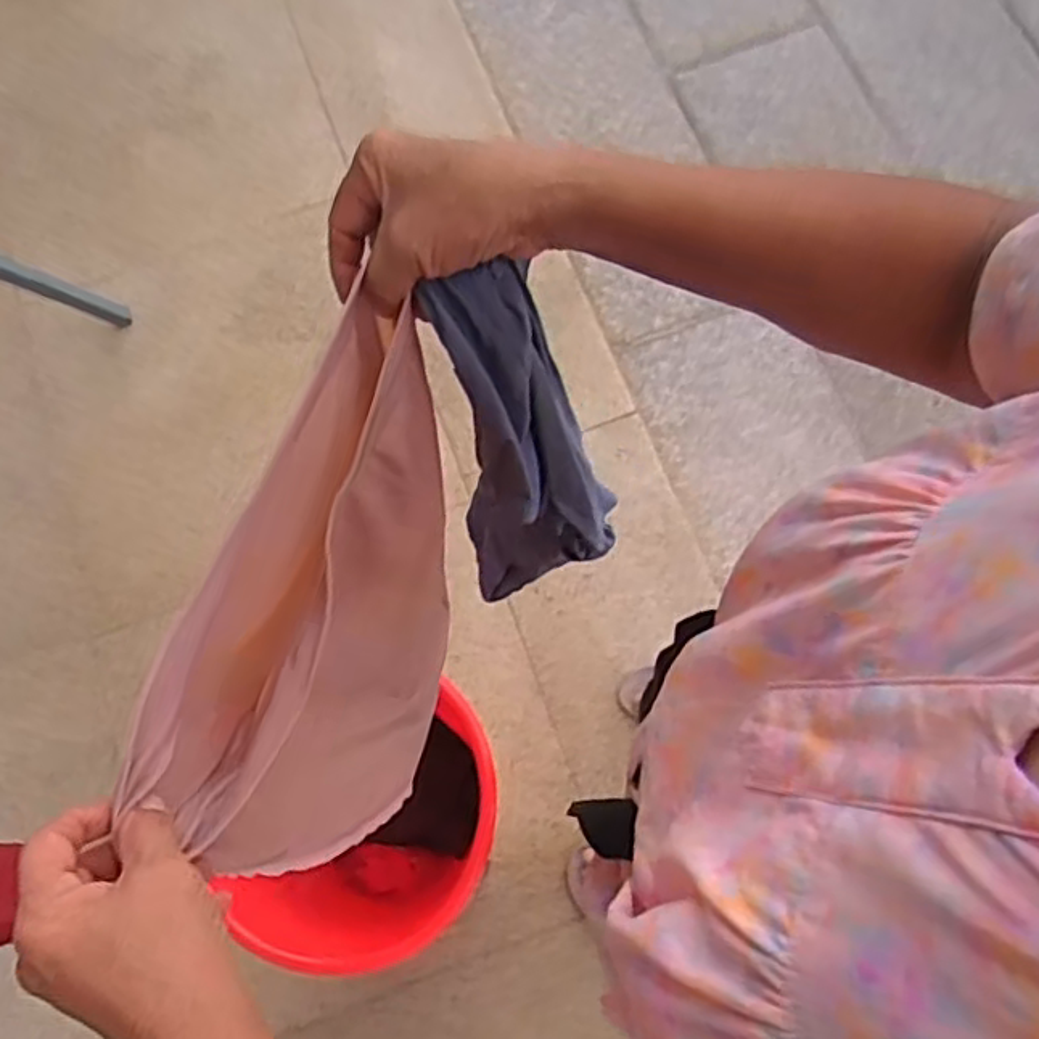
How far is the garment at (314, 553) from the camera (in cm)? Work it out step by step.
Edges: (410, 303), (156, 810)
Physical size: about 31.1 cm
Apparent size = sqrt((410 - 156)^2 + (810 - 303)^2) = 567 px
Focal length: about 900 px
Depth = focal length * physical size / apparent size = 900 * 31.1 / 567 = 49.4 cm
